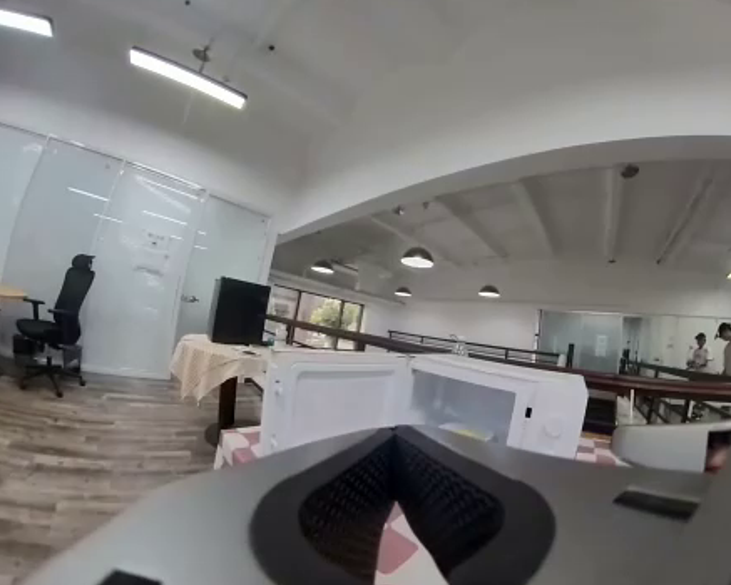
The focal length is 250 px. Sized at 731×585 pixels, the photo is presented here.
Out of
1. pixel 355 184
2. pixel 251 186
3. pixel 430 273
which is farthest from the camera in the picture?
pixel 430 273

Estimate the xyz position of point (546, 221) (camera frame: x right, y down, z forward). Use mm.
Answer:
(2974, -1219, 3540)

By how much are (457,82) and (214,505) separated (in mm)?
2424

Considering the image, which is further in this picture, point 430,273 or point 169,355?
point 430,273

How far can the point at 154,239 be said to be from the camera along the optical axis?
2480 mm

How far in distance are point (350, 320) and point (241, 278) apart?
2.576m

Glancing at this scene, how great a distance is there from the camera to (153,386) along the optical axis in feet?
7.509

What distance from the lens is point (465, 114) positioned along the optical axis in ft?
4.883

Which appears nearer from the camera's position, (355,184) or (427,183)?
(427,183)

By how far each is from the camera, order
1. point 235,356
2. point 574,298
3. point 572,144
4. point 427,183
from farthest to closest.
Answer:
point 574,298, point 427,183, point 235,356, point 572,144

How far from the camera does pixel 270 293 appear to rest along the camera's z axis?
187.3 centimetres

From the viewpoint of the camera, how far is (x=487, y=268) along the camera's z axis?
5.332m

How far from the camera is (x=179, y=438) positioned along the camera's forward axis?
1.498 m

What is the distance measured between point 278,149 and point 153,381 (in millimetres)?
3408

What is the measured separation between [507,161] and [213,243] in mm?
3225

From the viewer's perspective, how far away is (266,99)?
2.548 metres

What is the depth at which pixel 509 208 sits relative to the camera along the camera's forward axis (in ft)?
11.566

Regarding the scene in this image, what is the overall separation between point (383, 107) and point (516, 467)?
2914mm

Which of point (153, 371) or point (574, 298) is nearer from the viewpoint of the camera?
point (153, 371)

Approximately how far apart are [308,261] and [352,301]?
48.16 inches

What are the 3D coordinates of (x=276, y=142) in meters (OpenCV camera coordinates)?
(-1.256, -2.098, 3.190)

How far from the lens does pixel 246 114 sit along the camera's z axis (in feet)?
9.194

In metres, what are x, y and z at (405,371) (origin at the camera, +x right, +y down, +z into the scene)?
(0.102, 0.204, 0.620)
